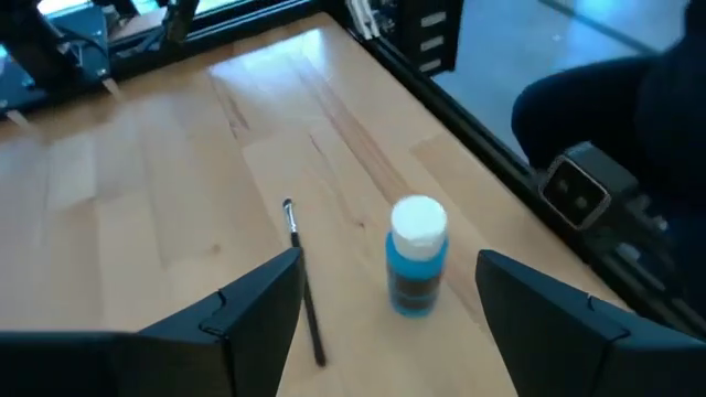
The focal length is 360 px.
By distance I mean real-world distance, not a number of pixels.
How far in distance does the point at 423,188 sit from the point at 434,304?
0.11 metres

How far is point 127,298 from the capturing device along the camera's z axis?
274mm

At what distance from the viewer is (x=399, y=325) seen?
0.795 feet

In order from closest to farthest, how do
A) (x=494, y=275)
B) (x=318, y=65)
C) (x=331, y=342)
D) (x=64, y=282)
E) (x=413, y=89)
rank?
(x=494, y=275), (x=331, y=342), (x=64, y=282), (x=413, y=89), (x=318, y=65)

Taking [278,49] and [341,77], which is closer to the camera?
[341,77]

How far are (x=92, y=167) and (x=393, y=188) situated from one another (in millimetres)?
310

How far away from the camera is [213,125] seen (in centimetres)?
38.5

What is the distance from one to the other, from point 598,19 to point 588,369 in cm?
238.4

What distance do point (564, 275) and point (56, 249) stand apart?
0.41 metres

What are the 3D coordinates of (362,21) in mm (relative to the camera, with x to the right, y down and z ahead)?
(8, -229, 451)

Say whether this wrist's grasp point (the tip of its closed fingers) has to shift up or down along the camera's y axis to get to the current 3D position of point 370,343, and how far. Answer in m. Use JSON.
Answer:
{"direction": "down", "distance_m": 0.075}

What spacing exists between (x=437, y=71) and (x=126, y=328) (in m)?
0.61

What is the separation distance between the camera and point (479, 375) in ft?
0.72

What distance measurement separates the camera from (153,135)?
0.39m

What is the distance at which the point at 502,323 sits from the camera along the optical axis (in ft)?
0.30

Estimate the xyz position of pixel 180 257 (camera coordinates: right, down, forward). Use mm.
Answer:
(-144, 45, 290)

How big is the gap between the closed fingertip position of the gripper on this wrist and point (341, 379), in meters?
0.15

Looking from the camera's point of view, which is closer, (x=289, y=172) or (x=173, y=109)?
(x=289, y=172)

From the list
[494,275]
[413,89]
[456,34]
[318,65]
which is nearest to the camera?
[494,275]

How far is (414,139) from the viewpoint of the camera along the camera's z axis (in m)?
0.34

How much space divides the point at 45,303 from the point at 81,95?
0.910 ft

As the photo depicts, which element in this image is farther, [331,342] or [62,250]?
[62,250]

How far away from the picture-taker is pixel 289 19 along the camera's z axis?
498 millimetres

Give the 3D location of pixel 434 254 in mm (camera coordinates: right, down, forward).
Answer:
(39, 26, 181)

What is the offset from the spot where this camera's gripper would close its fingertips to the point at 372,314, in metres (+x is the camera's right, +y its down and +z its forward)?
(0.001, 0.059, 0.139)

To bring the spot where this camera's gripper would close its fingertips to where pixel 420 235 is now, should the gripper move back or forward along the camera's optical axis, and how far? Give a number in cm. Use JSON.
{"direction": "forward", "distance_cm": 5.9}

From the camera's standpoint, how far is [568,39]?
1.77 metres
